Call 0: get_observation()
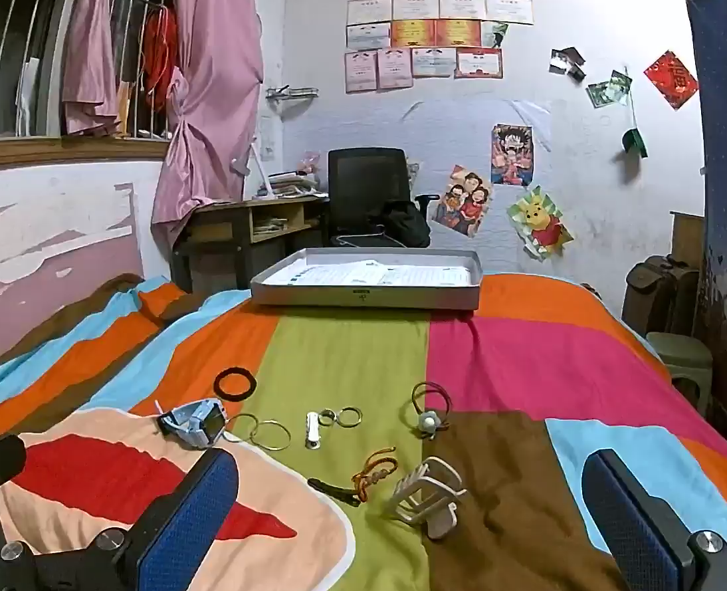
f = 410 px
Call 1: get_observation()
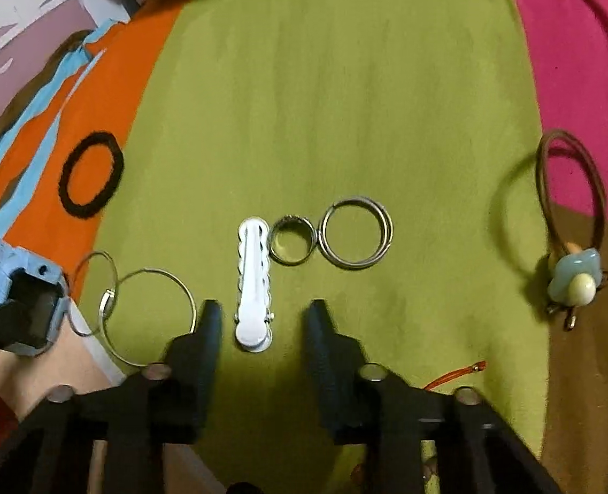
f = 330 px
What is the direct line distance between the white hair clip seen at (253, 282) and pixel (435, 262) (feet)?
around 0.2 feet
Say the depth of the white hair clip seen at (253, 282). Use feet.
around 0.4 feet
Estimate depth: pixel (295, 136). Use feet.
around 0.4 feet
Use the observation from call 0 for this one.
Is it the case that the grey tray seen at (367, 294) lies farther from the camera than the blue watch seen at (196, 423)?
yes
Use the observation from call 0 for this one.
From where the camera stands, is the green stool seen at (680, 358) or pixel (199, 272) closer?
the green stool seen at (680, 358)
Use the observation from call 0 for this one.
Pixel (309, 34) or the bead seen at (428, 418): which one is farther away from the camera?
pixel (309, 34)
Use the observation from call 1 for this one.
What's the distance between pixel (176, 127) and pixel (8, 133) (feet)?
around 2.5 feet
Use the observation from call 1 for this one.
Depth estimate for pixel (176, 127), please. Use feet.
around 0.4 feet
